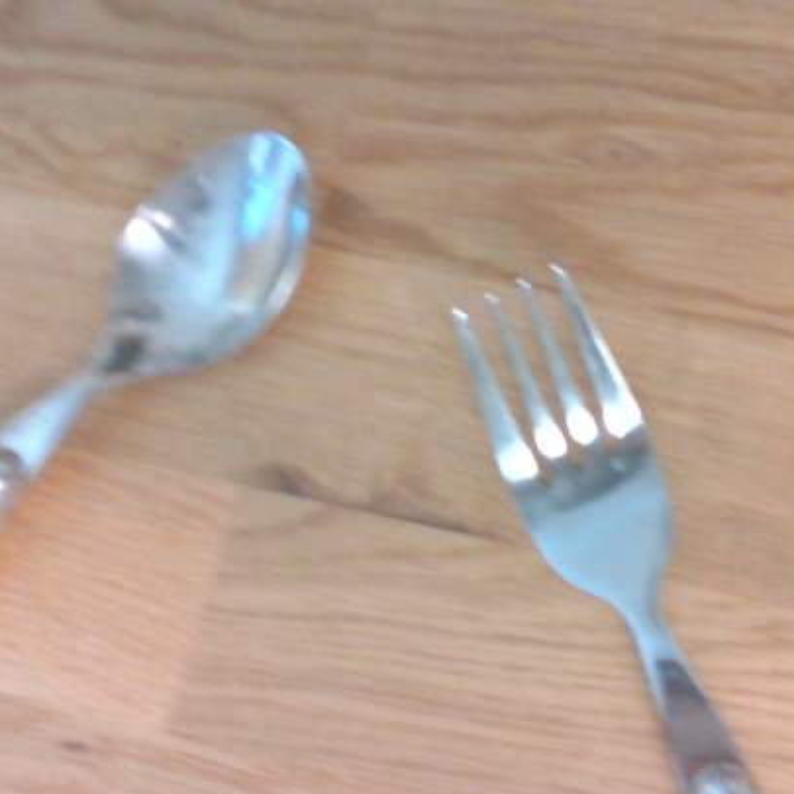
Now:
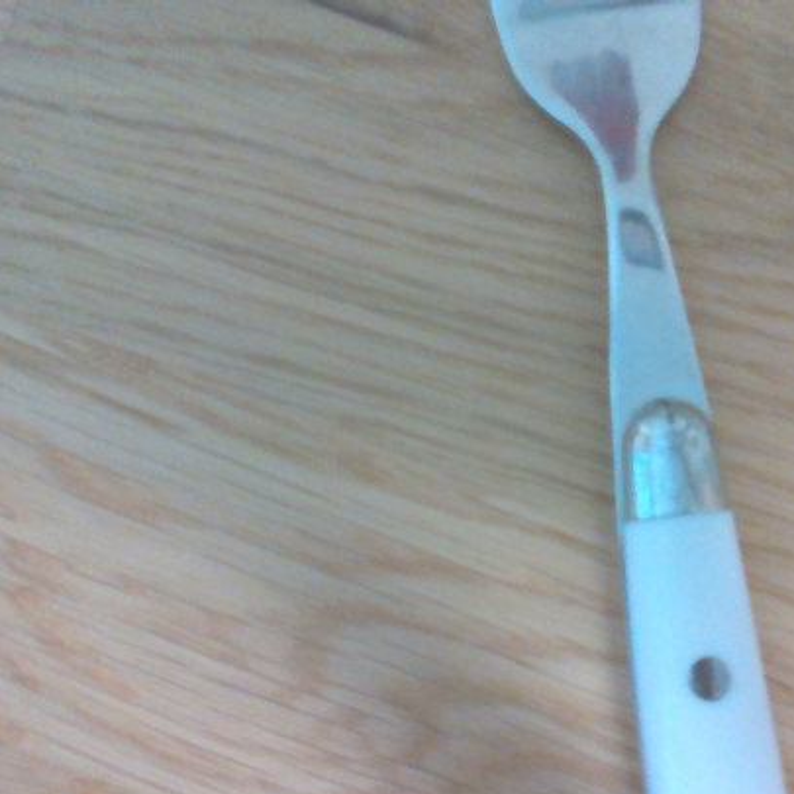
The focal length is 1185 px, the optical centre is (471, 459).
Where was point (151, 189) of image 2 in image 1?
[315, 656]
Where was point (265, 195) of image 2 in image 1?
[391, 651]
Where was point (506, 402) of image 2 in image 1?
[572, 774]
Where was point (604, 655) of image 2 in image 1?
out of view
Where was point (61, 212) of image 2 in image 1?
[258, 680]
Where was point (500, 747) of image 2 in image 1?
out of view
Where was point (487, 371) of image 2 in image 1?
[556, 754]
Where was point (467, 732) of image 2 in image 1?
out of view
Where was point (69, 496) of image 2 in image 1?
out of view
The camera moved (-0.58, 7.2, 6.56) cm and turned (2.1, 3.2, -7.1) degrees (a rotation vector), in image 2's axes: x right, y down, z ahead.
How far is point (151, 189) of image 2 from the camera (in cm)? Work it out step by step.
Same point in image 1: (315, 656)
Lens distortion: small
Corrected for the turn = (315, 656) rotated by (-2.1, -3.2, 7.1) degrees = (220, 678)
Disparity in y = 678 - 189 = 489 px
Pixels from centre = 678 - 459 = 219 px
Depth = (focal length × move down - pixels from centre × move ahead) / disparity = (1185 × 7.2 - 219 × 6.56) / 489 = (8532 - 1436.64) / 489 = 7095.36 / 489 = 14.5 cm
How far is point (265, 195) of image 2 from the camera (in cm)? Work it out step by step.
Same point in image 1: (391, 651)
Lens distortion: small
Corrected for the turn = (391, 651) rotated by (-2.1, -3.2, 7.1) degrees = (297, 681)
Disparity in y = 681 - 195 = 486 px
Pixels from centre = 681 - 459 = 222 px
Depth = (focal length × move down - pixels from centre × move ahead) / disparity = (1185 × 7.2 - 222 × 6.56) / 486 = (8532 - 1456.32) / 486 = 7075.68 / 486 = 14.6 cm
